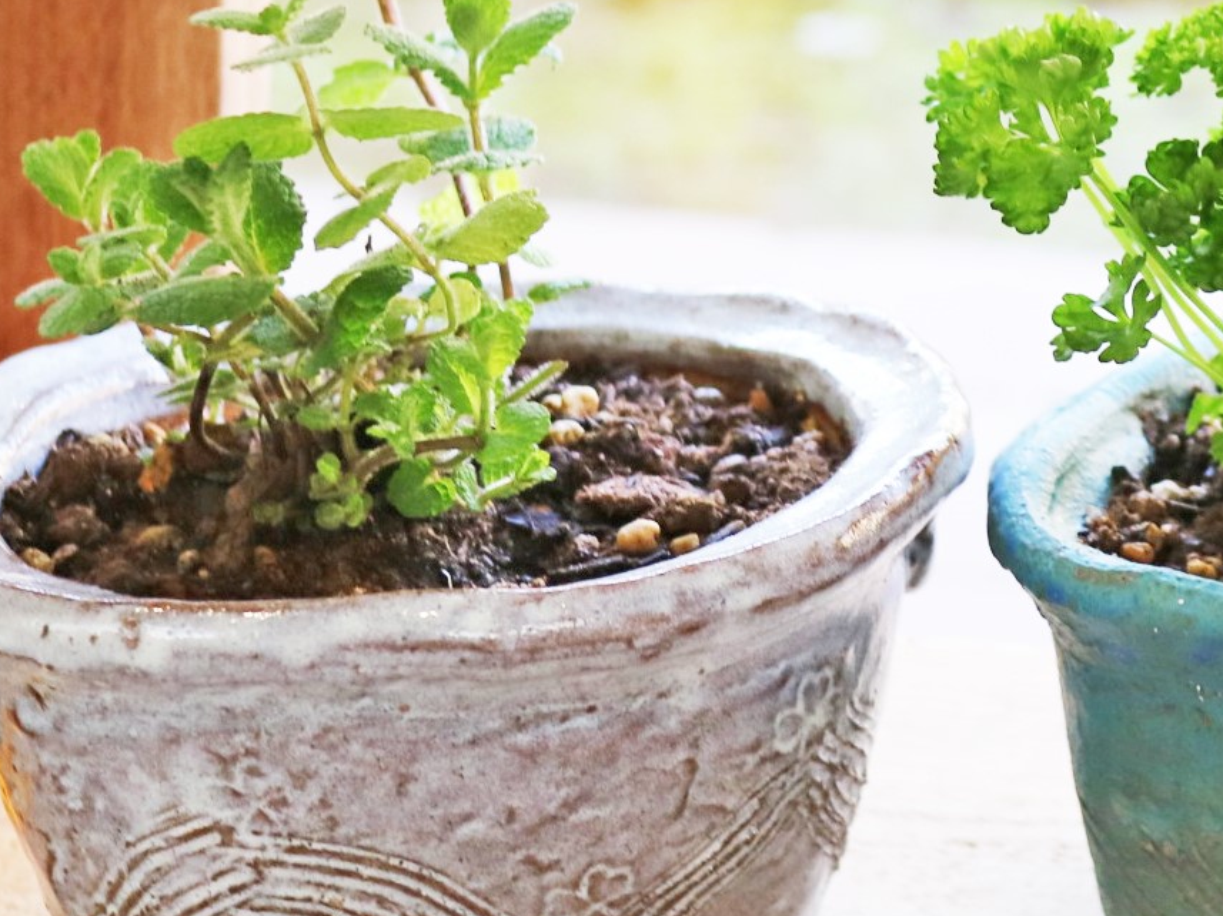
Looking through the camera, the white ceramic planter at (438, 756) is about 73.8 cm away.
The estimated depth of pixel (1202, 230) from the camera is 76.6 cm.
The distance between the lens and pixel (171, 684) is 72.6 cm.
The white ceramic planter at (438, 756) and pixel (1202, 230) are 15.6 cm apart.
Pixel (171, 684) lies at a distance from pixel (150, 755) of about 1.9 cm.
